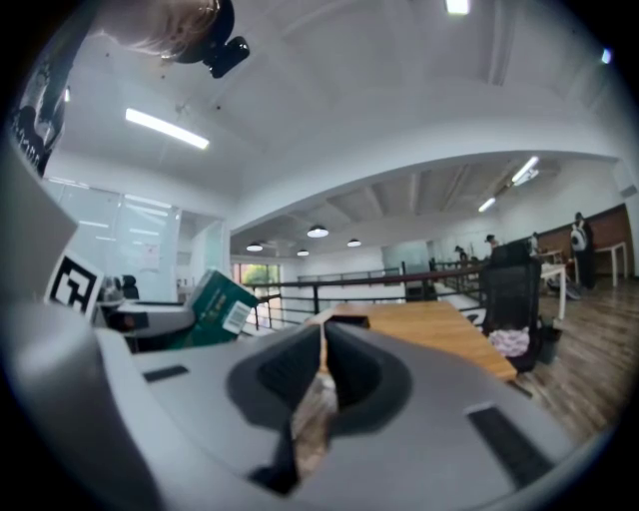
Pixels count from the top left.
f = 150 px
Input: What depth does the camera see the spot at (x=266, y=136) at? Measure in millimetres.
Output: 2431 millimetres.
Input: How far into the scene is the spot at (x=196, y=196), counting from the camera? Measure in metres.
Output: 2.537 metres.
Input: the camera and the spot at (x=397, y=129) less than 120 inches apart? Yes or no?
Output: Yes.
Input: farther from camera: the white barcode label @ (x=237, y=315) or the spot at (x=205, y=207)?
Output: The spot at (x=205, y=207).
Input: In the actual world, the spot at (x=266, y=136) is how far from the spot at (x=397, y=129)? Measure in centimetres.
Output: 240.6 centimetres.
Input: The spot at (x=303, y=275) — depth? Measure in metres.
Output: 8.394 metres.
